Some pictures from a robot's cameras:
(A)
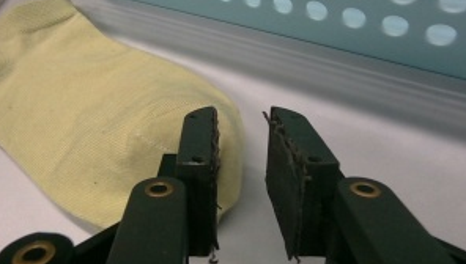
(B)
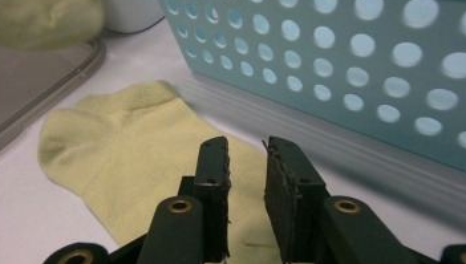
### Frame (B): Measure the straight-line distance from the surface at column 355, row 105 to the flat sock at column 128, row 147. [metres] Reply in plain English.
The actual distance between the surface at column 355, row 105 and the flat sock at column 128, row 147 is close to 0.126 metres.

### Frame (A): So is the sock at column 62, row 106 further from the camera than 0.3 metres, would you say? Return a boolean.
False

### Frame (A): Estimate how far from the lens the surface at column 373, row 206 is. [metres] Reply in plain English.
The surface at column 373, row 206 sits 0.067 metres from the camera.

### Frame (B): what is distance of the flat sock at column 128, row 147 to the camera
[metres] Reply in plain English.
The picture puts the flat sock at column 128, row 147 at a depth of 0.171 metres.

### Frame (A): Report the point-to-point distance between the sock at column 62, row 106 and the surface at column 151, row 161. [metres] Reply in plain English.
Measured point to point, the sock at column 62, row 106 and the surface at column 151, row 161 are 0.073 metres apart.

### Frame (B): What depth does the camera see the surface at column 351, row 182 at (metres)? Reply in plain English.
The surface at column 351, row 182 is at a depth of 0.133 metres.

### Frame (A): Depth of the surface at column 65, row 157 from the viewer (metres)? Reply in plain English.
The surface at column 65, row 157 is at a depth of 0.139 metres.

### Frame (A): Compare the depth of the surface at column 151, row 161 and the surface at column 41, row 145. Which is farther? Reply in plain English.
Seen from the camera, of the surface at column 151, row 161 and the surface at column 41, row 145 the further one is the surface at column 41, row 145.

